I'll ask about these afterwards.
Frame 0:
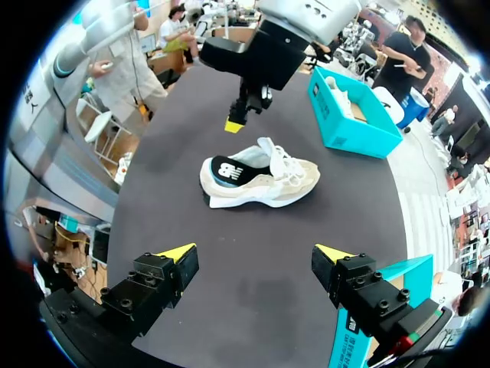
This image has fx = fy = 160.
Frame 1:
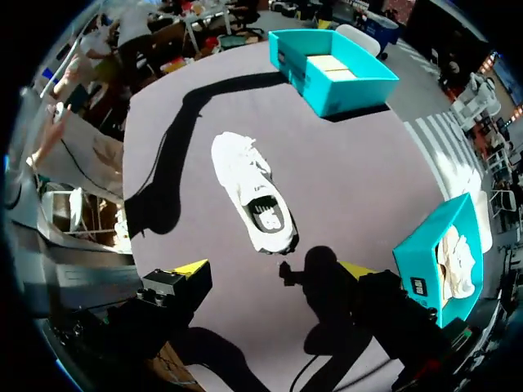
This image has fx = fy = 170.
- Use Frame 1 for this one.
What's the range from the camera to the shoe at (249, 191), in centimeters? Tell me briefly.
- Maybe 27.8 centimetres.
